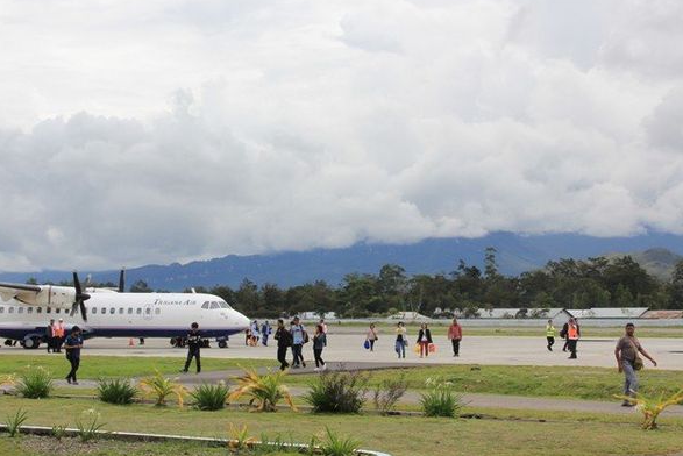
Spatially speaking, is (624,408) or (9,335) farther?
(9,335)

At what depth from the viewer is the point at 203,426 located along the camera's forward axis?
1696 centimetres

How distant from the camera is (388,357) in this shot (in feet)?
140

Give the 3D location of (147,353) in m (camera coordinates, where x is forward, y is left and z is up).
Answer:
(47.98, 8.72, -5.62)

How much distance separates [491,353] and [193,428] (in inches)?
1152

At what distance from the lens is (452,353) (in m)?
47.0

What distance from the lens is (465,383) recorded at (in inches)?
1063

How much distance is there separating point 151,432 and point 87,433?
4.47 feet

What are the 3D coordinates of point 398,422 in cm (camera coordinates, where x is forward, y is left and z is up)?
(1754, -94, -320)

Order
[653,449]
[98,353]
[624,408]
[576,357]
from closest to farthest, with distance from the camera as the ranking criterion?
1. [653,449]
2. [624,408]
3. [576,357]
4. [98,353]

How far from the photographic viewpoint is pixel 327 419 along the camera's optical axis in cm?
1820

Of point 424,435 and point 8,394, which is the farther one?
point 8,394

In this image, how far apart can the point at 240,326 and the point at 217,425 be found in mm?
34902

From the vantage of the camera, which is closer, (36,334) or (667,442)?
(667,442)

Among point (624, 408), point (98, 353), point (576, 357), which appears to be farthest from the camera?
point (98, 353)

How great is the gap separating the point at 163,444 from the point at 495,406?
8772 mm

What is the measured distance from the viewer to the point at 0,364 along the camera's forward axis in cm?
3713

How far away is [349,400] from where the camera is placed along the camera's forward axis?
19.1 metres

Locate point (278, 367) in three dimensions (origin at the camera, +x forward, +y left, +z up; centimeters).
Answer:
(3515, 207, -457)

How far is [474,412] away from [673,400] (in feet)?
12.6

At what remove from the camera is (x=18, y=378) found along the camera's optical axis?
28.0 metres

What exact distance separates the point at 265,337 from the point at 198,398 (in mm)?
40198

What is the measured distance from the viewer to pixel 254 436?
15268 millimetres
